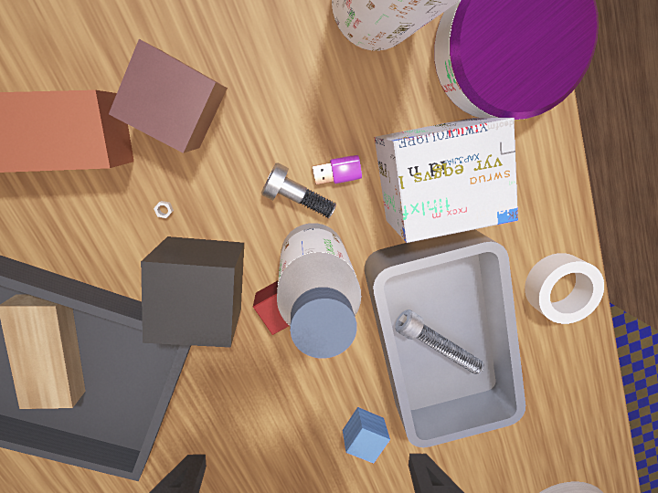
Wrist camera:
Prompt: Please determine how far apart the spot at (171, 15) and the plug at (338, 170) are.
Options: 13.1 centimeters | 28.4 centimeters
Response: 13.1 centimeters

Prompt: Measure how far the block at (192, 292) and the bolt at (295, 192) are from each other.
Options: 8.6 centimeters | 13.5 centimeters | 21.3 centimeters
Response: 8.6 centimeters

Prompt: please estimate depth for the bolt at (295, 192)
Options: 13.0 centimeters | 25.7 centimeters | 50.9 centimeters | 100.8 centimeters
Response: 25.7 centimeters

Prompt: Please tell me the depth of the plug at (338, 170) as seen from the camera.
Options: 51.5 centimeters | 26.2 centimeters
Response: 26.2 centimeters

